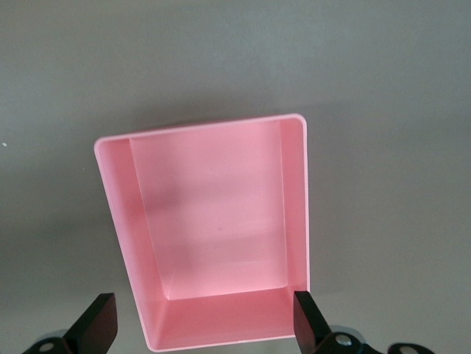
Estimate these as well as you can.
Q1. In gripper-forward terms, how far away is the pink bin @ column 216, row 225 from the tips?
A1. The pink bin @ column 216, row 225 lies ahead of the gripper tips, along the gripper axis, by 31 centimeters.

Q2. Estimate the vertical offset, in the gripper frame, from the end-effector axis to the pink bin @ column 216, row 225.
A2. In gripper coordinates, the vertical correction needed to align with the pink bin @ column 216, row 225 is 4 centimeters down.

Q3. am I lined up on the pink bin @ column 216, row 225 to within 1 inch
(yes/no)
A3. No

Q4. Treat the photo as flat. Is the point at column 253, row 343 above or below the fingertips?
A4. In the photo, the point at column 253, row 343 is below the fingertips.

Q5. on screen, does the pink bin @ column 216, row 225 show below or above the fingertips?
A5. The pink bin @ column 216, row 225 appears above the fingertips in the photo.

